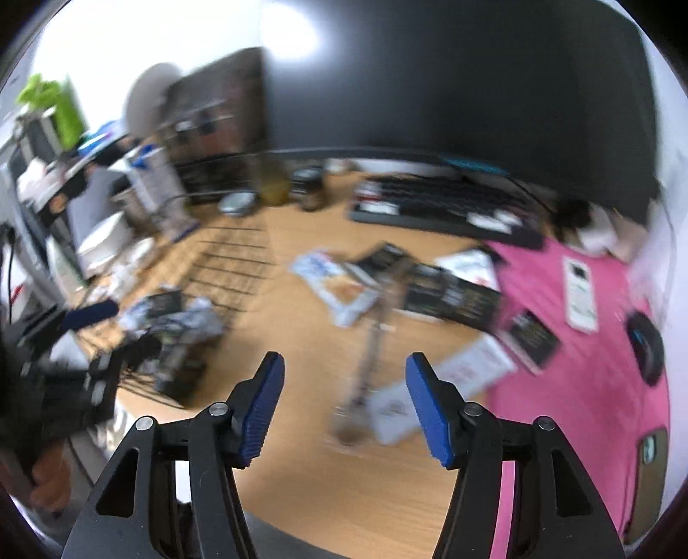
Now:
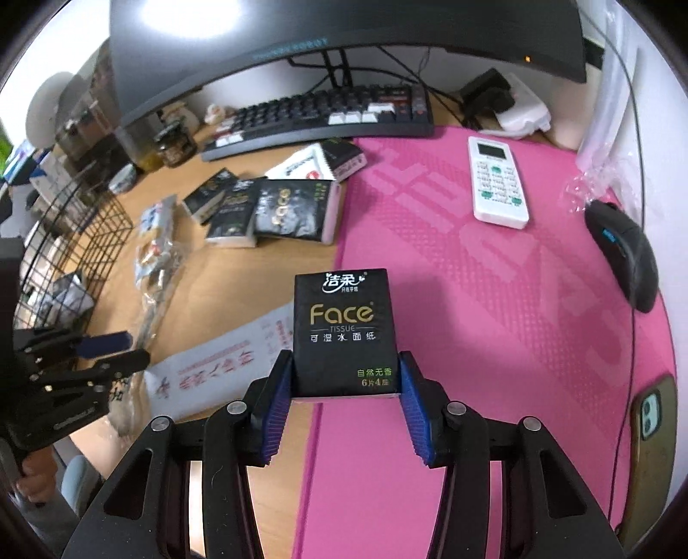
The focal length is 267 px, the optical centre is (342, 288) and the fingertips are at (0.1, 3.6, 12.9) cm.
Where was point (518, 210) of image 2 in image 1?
[592, 322]
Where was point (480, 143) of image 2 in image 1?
[572, 264]
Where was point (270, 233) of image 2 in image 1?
[455, 319]
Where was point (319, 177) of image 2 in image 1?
[489, 286]
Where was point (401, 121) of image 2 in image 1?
[523, 235]
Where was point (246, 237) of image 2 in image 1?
[436, 318]
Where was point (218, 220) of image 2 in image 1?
[411, 297]
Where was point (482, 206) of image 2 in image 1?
[572, 316]
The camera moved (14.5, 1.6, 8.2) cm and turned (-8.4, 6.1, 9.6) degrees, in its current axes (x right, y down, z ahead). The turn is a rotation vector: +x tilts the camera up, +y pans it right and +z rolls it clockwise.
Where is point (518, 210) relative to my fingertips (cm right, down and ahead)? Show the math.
Same point in image 1: (592, 322)
Lens distortion: too large to triangulate
Depth: about 16.2 cm
Right of the camera: about 13.3 cm
Down from the camera: about -5.8 cm
From the fingertips = (right, down, depth) - fingertips = (13.3, -5.8, 16.2) - (0.1, 3.6, 12.9) = (13.2, -9.4, 3.3) cm
Is that point where the fingertips would close? no
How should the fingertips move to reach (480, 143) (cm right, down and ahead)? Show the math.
Same point in image 1: (572, 264)
Lens distortion: too large to triangulate
Depth: about 20.7 cm
Right of the camera: about 13.5 cm
Down from the camera: about -14.2 cm
From the fingertips = (right, down, depth) - fingertips = (13.5, -14.2, 20.7) - (0.1, 3.6, 12.9) = (13.4, -17.8, 7.8) cm
Is that point where the fingertips would close? no
